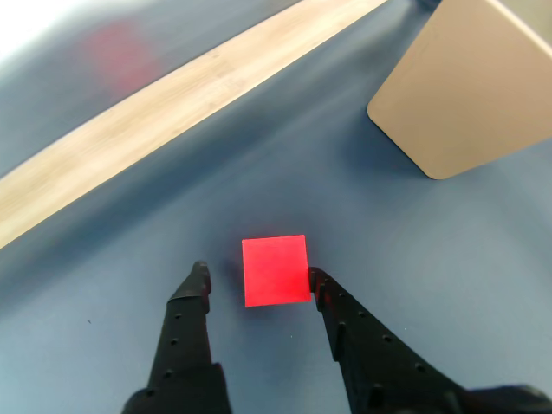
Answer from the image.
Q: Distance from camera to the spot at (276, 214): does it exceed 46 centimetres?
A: no
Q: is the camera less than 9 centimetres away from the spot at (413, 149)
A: no
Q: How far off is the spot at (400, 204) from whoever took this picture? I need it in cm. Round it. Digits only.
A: 20
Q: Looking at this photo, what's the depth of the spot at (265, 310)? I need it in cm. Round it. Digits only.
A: 17
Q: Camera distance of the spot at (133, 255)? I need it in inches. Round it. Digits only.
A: 7
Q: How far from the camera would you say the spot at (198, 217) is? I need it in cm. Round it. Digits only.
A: 18
